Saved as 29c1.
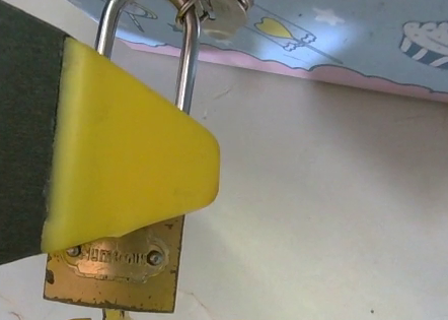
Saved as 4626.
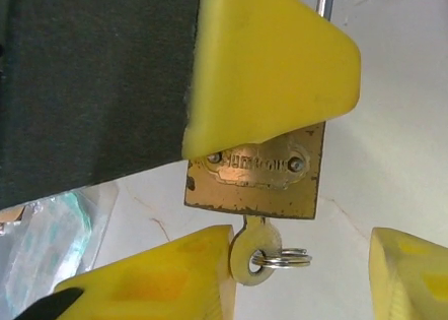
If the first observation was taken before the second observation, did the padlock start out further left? yes
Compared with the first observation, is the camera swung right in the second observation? no
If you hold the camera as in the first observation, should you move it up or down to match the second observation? down
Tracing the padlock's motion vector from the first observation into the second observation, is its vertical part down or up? up
